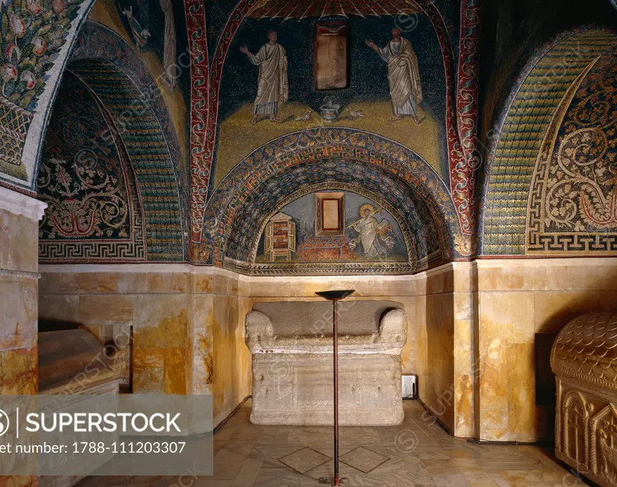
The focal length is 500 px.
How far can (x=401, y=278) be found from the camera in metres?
8.84

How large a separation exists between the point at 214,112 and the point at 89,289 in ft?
9.14

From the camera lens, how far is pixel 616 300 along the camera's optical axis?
19.0 ft

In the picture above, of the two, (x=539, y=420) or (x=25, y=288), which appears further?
(x=539, y=420)

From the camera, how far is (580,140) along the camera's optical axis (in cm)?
535

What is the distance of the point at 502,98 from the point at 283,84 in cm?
281

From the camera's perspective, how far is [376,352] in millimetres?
6940

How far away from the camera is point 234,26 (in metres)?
6.37

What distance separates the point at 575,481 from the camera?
15.7ft

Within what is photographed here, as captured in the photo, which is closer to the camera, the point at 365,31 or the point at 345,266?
the point at 365,31

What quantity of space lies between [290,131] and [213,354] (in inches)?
122

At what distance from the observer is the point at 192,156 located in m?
6.59

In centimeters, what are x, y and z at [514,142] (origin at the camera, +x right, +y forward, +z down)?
(228, 547, -111)

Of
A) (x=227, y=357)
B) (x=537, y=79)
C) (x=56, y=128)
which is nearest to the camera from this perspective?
(x=537, y=79)

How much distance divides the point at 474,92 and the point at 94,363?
5.49m

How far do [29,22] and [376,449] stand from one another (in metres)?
5.33

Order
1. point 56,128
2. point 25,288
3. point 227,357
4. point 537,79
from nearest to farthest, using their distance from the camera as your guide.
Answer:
point 25,288 → point 537,79 → point 56,128 → point 227,357

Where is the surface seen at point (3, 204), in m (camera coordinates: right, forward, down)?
(-1.73, 2.95, -0.22)

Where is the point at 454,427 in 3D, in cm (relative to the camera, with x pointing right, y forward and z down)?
(184, 629, 232)

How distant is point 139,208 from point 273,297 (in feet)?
10.8

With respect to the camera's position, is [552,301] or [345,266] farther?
[345,266]

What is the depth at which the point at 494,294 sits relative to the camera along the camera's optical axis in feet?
19.8

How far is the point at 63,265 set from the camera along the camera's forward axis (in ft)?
21.7
